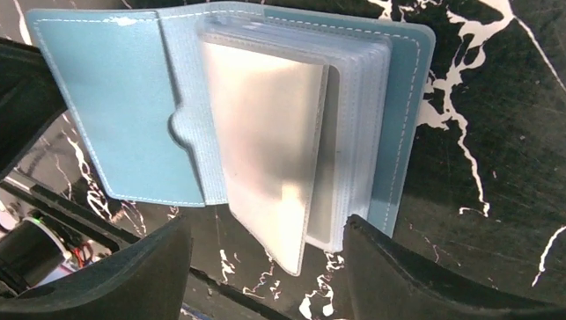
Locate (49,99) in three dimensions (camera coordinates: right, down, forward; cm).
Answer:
(-11.1, -2.9, 17.8)

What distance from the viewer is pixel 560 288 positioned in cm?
14.9

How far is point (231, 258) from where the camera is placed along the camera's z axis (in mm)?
263

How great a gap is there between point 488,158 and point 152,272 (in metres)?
0.11

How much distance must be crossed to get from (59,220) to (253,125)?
13.47 inches

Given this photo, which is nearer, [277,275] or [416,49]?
[416,49]

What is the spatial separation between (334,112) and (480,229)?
0.08m

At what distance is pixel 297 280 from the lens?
0.24m

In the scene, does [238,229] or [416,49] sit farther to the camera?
[238,229]

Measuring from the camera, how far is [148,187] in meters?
0.20

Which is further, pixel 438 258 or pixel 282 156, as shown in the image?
pixel 438 258

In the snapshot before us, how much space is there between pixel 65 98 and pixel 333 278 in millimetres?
168

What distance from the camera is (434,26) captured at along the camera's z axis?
116mm

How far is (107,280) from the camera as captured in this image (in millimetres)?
79

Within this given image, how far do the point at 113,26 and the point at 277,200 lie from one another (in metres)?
0.09

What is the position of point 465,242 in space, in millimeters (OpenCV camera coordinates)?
(75, 34, 158)

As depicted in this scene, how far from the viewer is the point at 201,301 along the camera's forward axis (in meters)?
0.34

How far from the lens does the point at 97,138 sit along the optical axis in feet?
0.60

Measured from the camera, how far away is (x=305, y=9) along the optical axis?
0.13 m

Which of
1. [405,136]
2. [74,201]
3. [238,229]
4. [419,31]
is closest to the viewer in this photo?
[419,31]

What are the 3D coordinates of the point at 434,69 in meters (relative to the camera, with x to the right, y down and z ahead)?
(0.048, -0.029, 0.124)

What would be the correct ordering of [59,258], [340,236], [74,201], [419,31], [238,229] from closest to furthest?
1. [419,31]
2. [340,236]
3. [238,229]
4. [74,201]
5. [59,258]

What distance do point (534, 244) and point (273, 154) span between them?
0.10 meters
